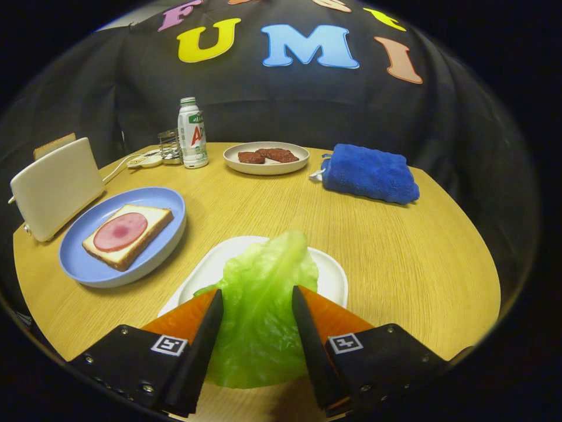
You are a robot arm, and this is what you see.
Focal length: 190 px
**Question:** Depth of the bread at (151, 225) from the viewer? I need it in centimetres. Leave out the unit.
**Answer:** 19.8

**Question:** Guess how far the white tray at (336, 275) is from the lens. I need it in centimetres. Leave out the unit.
**Answer:** 16.9

**Question:** How far is the white tray at (336, 275) from the wooden table at (403, 246)? I need it in centimetres. Leave out the unit.
**Answer:** 12.9

**Question:** Quick one: the spot at (322, 220) nearer the lens than the spot at (213, 105)?
**Answer:** Yes.

**Question:** Let me know the depth of the wooden table at (403, 246). I need it in centimetres. Leave out the unit.
**Answer:** 22.2

**Question:** In the actual world, the spot at (313, 198) is how far from the bread at (151, 225)? I need it in centimetres. Leave out the unit.
**Answer:** 24.6

